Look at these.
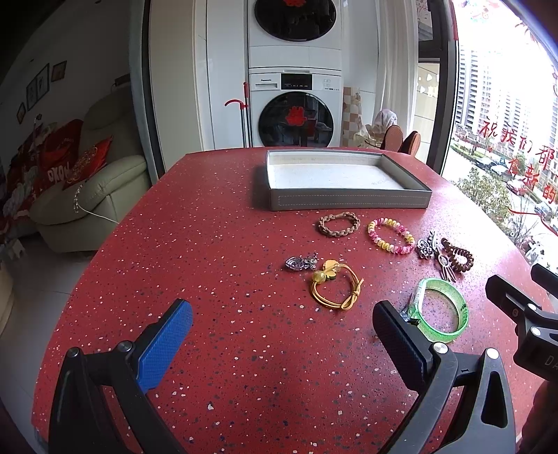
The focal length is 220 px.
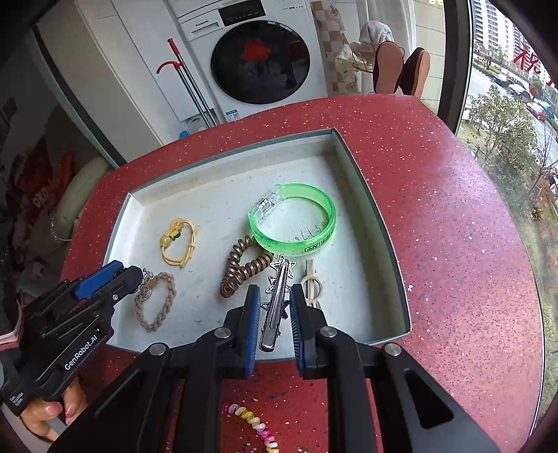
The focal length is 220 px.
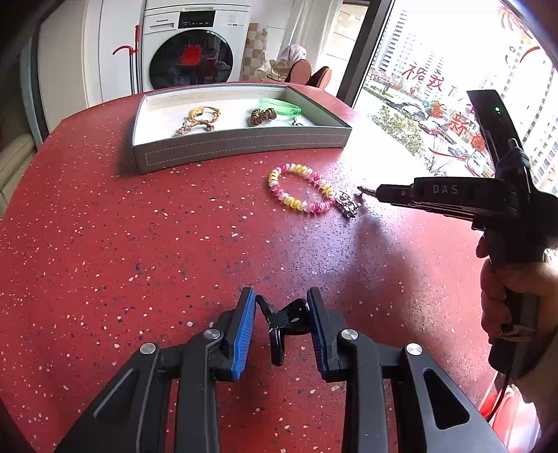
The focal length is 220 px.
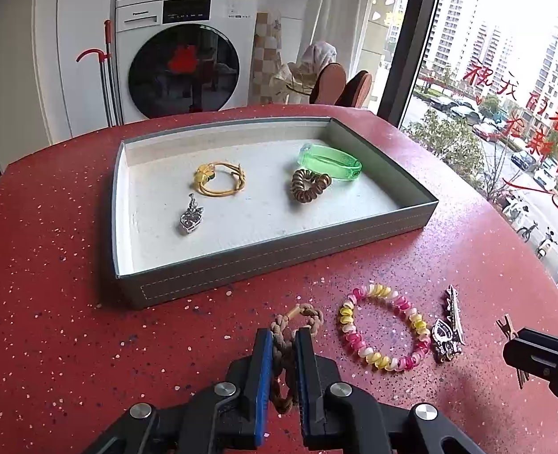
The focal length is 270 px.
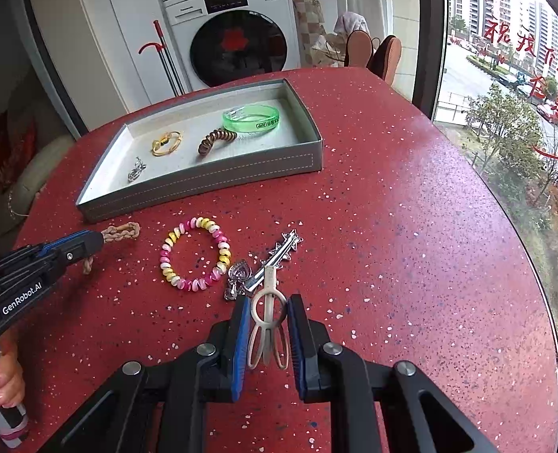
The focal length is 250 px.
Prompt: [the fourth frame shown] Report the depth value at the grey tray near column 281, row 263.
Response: 7.8 inches.

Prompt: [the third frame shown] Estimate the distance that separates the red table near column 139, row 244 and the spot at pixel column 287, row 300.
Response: The distance is about 4.8 inches.

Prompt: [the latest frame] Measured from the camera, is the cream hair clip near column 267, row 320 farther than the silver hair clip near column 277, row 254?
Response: no

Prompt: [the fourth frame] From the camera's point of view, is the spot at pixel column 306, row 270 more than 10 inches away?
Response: no

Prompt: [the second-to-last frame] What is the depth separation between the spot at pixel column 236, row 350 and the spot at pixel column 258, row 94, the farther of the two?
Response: It's 44.7 inches deeper.

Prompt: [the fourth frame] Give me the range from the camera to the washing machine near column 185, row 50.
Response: Its depth is about 37.0 inches.

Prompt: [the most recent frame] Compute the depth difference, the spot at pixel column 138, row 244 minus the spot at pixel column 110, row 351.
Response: My estimate is 2.6 inches.

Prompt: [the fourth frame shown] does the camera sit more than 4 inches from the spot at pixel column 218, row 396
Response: no

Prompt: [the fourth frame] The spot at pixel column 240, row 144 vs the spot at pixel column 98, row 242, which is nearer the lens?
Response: Should be the spot at pixel column 98, row 242.

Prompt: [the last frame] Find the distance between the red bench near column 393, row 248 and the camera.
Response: I'd estimate 7.1 inches.

